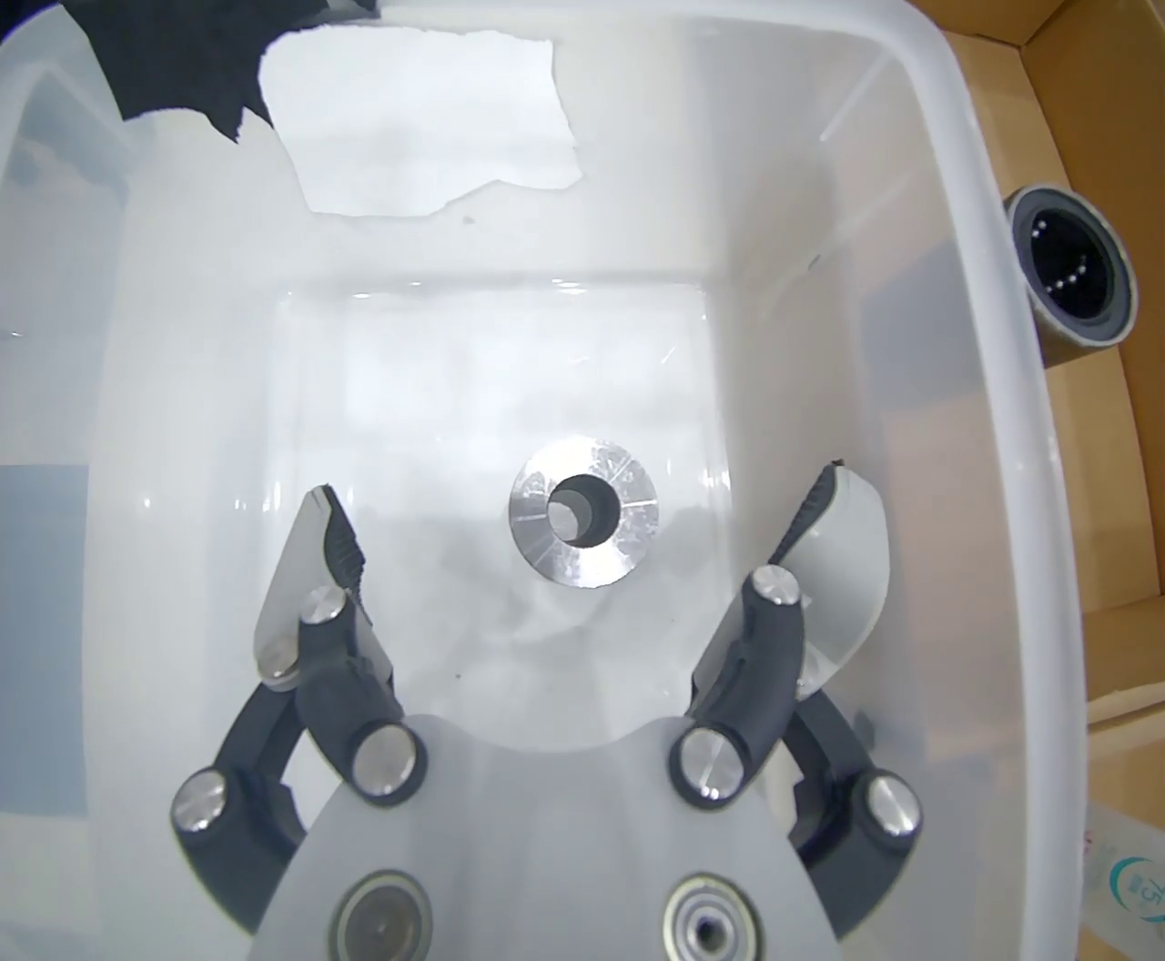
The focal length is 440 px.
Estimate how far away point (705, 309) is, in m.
0.173
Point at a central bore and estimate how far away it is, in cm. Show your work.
Pixel: (584, 509)
Edges: (577, 547), (589, 475)
Span in pixels = √((589 − 577)² + (547 − 475)²) = 73 px
Real span ≈ 1.9 cm
Depth = focal length × real span ÷ span in pixels = 440 × 1.9 ÷ 73 = 11.5 cm
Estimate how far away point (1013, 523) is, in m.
0.069
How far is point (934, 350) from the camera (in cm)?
8.3
